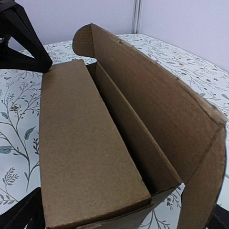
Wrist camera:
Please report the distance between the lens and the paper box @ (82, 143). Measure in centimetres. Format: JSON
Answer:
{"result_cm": 9.1}
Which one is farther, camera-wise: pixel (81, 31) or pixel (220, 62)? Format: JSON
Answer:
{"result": "pixel (220, 62)"}
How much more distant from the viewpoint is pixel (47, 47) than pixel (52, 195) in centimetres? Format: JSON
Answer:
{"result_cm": 47.1}
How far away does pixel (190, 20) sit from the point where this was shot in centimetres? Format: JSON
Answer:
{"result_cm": 53.0}
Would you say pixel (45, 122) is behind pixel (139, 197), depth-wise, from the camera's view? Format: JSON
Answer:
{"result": true}
